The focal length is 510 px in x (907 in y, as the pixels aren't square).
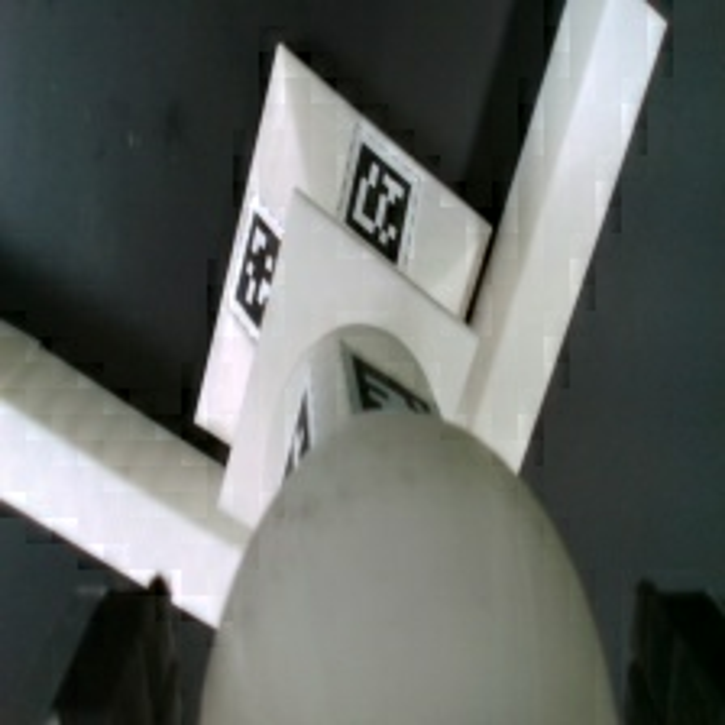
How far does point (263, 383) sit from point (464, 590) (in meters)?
0.09

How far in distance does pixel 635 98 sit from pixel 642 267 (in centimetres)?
5.8

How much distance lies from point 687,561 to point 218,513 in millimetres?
210

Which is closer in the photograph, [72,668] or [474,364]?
[72,668]

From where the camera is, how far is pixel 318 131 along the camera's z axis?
0.575 feet

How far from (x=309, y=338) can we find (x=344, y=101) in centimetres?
6.3

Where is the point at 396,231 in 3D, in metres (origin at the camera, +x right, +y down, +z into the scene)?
(0.010, -0.025, 0.179)

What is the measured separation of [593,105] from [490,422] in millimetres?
67

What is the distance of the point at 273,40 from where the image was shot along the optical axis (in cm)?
18.3

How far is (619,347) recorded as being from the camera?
21.4 cm

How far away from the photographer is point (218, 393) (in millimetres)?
192

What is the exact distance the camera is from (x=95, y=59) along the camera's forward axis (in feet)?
0.59

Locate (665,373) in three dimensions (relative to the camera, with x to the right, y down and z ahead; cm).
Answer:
(12.6, 0.4, 21.8)

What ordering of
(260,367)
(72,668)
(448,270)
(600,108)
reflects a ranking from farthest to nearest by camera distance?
(448,270), (600,108), (260,367), (72,668)

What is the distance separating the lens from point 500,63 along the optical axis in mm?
190

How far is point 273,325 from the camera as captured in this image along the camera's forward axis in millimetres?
138

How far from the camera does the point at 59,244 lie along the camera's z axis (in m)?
0.19

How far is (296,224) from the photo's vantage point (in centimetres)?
13.3

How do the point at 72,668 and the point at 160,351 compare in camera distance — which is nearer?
the point at 72,668

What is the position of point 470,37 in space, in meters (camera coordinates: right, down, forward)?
(0.038, -0.066, 0.187)

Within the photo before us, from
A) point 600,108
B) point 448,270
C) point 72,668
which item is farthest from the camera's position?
point 448,270

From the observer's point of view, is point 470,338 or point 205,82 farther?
point 205,82
